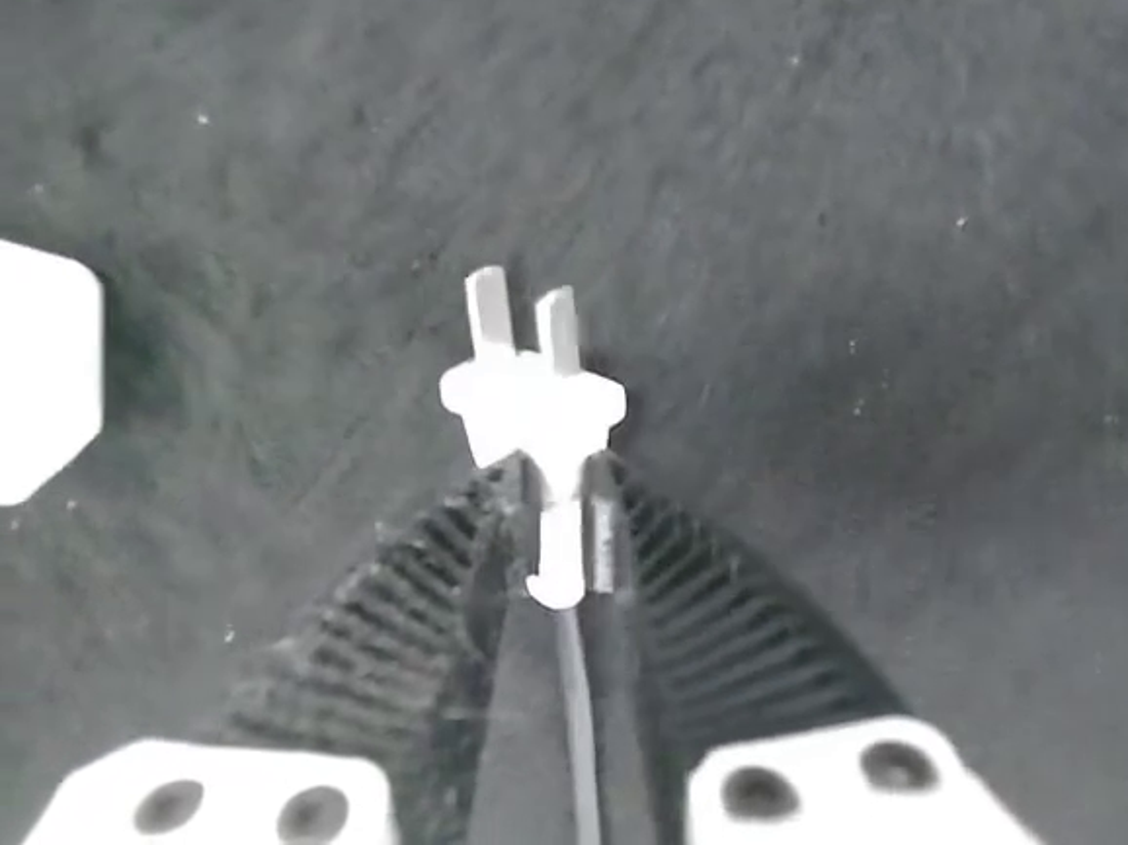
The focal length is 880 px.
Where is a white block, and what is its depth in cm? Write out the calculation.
Location: (40, 365)
Edge pixels: (52, 254), (52, 477)
Size in the image = 477 − 254 = 223 px
Actual size ≈ 3.1 cm
Distance = focal length × actual size / size in the image = 880 × 3.1 / 223 = 12.2 cm
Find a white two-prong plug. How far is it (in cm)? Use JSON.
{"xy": [533, 395], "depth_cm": 11.8}
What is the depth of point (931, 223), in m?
0.12
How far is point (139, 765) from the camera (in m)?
0.08
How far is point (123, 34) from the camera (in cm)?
10.7
